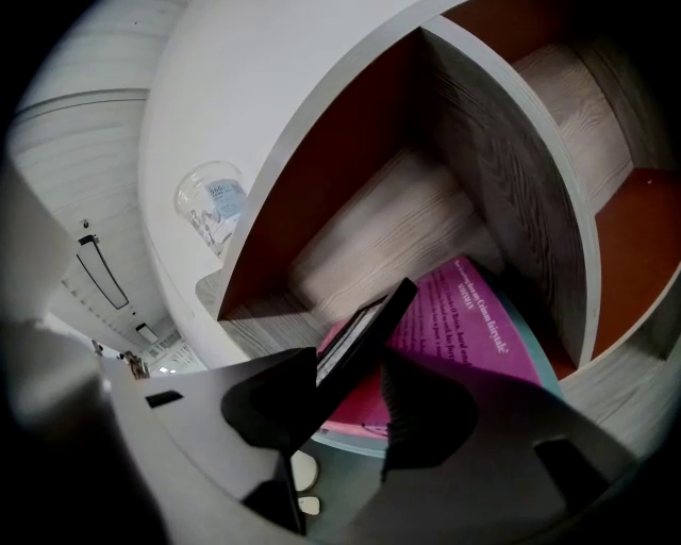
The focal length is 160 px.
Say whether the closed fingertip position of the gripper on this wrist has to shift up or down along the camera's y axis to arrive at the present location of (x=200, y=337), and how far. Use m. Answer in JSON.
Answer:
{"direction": "down", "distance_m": 0.473}

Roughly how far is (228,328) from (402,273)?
0.24 m

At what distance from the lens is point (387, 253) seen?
0.19 metres

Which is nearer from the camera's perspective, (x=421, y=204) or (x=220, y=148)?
(x=421, y=204)

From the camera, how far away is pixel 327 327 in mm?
291

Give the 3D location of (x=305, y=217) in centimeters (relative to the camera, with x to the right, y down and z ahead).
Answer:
(-3.5, -4.9, 13.7)

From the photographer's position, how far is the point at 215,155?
8.57 inches

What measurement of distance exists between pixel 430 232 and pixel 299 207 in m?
0.14

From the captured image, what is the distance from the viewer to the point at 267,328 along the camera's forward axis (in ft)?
0.73

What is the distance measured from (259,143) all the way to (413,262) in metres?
0.27

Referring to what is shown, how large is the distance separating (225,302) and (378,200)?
0.21 metres

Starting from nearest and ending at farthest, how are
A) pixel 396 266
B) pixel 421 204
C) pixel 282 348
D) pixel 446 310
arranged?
1. pixel 446 310
2. pixel 421 204
3. pixel 396 266
4. pixel 282 348

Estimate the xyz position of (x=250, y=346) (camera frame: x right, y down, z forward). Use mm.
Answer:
(-131, 103, 193)

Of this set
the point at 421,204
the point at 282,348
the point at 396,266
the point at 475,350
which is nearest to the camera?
the point at 475,350

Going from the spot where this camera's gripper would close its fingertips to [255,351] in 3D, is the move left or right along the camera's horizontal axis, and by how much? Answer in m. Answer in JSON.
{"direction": "left", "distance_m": 0.117}

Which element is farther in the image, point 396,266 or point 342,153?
point 396,266

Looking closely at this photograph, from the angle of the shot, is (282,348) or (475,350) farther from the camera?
(282,348)

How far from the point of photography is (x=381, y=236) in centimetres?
18.5

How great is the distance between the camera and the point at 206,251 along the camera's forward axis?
0.36 meters

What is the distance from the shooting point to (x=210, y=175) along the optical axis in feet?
0.41

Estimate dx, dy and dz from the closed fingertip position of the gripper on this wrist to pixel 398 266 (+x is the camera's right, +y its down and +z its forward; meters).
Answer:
(0.073, -0.061, 0.086)

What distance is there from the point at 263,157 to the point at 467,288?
0.30 m

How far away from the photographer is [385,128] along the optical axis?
0.08 m

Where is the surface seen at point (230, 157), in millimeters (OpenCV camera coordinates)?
(-199, -201, 208)

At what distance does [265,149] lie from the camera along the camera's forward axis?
0.599 feet

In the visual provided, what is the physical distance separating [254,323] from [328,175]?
0.721 feet

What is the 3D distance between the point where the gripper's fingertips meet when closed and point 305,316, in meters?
0.19
